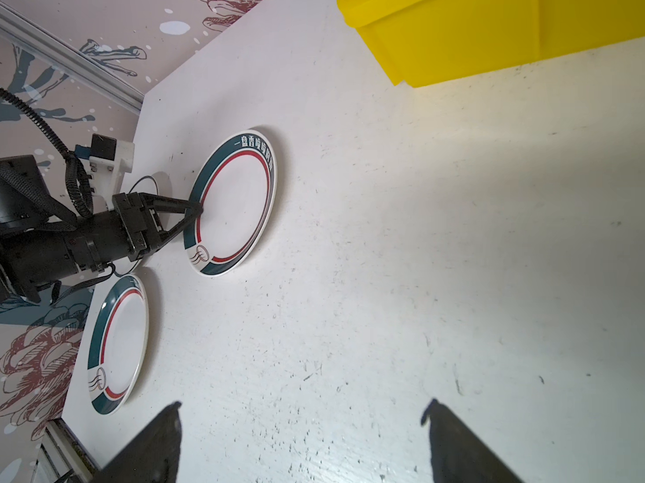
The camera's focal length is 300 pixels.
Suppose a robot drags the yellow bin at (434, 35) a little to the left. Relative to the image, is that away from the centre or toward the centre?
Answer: toward the centre
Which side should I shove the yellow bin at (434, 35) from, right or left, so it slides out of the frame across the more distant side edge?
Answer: right
